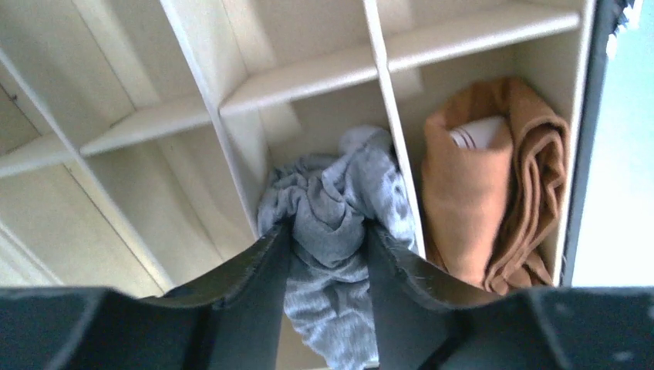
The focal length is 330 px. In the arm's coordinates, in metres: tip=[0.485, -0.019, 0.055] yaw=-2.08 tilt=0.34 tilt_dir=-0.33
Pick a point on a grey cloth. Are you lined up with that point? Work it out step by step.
Grey cloth: at (328, 190)
Going straight down, the gripper lands at: (325, 227)
Offset right in the image ≈ 0.001 m
Offset up in the image ≈ 0.026 m
Image right, in the arm's axes = (cos(yaw), sin(yaw)) = (cos(-2.08), sin(-2.08)) = (-0.487, -0.873)
Image up, in the arm's axes = (-sin(yaw), cos(yaw)) = (0.873, -0.487)
Move = offset right × image right + offset up × image up = 0.001 × (-0.487, -0.873) + 0.026 × (0.873, -0.487) = (0.022, -0.014) m
Target = tip + move = (0.485, -0.019) + (0.022, -0.014) = (0.507, -0.033) m
Length of the move = √(0.022² + (-0.014)²) = 0.026 m
Lined up (within 0.02 m)? 0.026 ≥ 0.02, so no
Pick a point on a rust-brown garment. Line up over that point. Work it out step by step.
Rust-brown garment: at (493, 188)
Going straight down, the gripper lands at: (325, 227)
Offset right in the image ≈ 0.060 m
Offset up in the image ≈ 0.032 m
Image right, in the arm's axes = (cos(yaw), sin(yaw)) = (cos(-2.08), sin(-2.08)) = (-0.487, -0.873)
Image up, in the arm's axes = (-sin(yaw), cos(yaw)) = (0.873, -0.487)
Move = offset right × image right + offset up × image up = 0.060 × (-0.487, -0.873) + 0.032 × (0.873, -0.487) = (-0.001, -0.068) m
Target = tip + move = (0.485, -0.019) + (-0.001, -0.068) = (0.484, -0.087) m
Length of the move = √((-0.001)² + (-0.068)²) = 0.068 m
Already lined up (within 0.02 m)? 0.068 ≥ 0.02, so no
